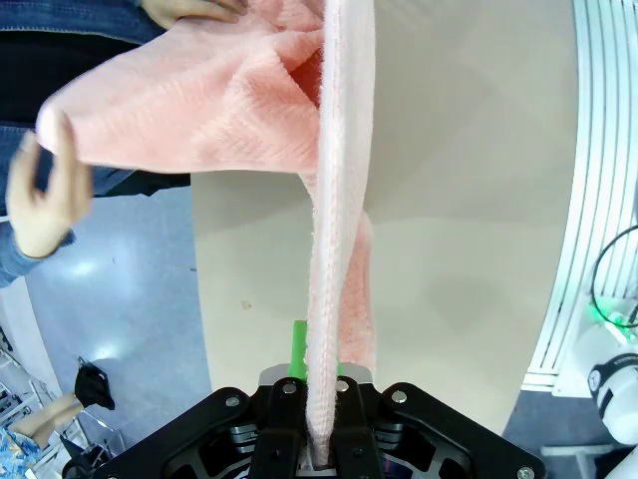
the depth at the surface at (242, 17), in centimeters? 47.0 centimeters from the camera.
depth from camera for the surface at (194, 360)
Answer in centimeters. Approximately 195.4 centimeters.
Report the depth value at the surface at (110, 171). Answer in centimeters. It's 44.0 centimeters away.
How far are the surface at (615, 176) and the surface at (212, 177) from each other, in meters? Best guess: 0.725 meters.
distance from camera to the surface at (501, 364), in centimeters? About 51.4 centimeters from the camera.
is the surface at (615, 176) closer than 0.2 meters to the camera no
